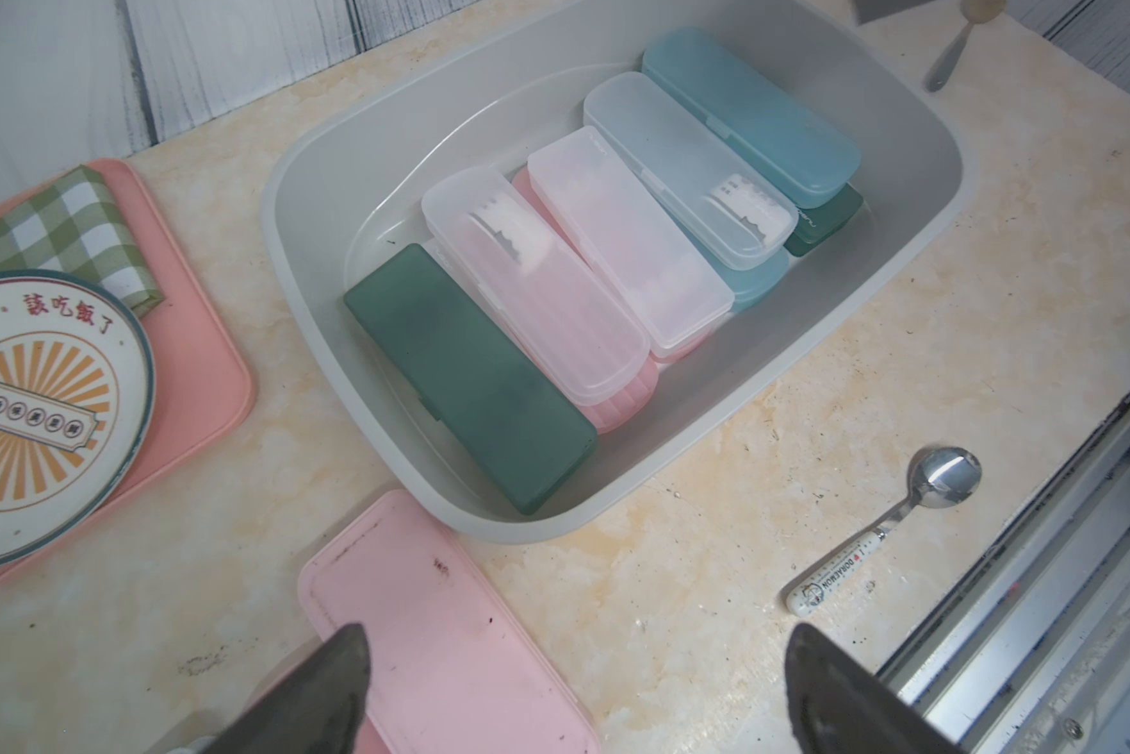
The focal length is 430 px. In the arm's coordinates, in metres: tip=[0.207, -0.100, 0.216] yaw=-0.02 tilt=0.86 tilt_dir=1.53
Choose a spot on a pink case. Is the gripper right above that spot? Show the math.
Pink case: at (466, 688)
Where the gripper would land: (558, 597)
Gap right in the image ≈ -0.054 m
Gap up in the image ≈ -0.044 m
Image right, in the arm's axes = (cos(yaw), sin(yaw)) = (cos(-0.02), sin(-0.02)) = (1.000, -0.020)
Image up, in the arm's axes = (-sin(yaw), cos(yaw)) = (0.020, 1.000)
Move = gap right × image right + gap up × image up = -0.054 × (1.000, -0.020) + (-0.044) × (0.020, 1.000) = (-0.055, -0.043) m
Target = tip + move = (0.207, -0.100) + (-0.055, -0.043) = (0.152, -0.143) m
Length of the move = √((-0.055)² + (-0.043)²) = 0.070 m
Lined up (within 0.02 m)? 0.070 ≥ 0.02, so no
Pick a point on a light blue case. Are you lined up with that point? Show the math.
Light blue case: at (808, 159)
Where the gripper would land: (558, 597)
Gap right in the image ≈ 0.208 m
Gap up in the image ≈ 0.309 m
Image right, in the arm's axes = (cos(yaw), sin(yaw)) = (cos(-0.02), sin(-0.02)) = (1.000, -0.020)
Image up, in the arm's axes = (-sin(yaw), cos(yaw)) = (0.020, 1.000)
Move = gap right × image right + gap up × image up = 0.208 × (1.000, -0.020) + 0.309 × (0.020, 1.000) = (0.214, 0.305) m
Target = tip + move = (0.207, -0.100) + (0.214, 0.305) = (0.421, 0.205) m
Length of the move = √(0.214² + 0.305²) = 0.373 m
Lined up (within 0.02 m)? 0.373 ≥ 0.02, so no
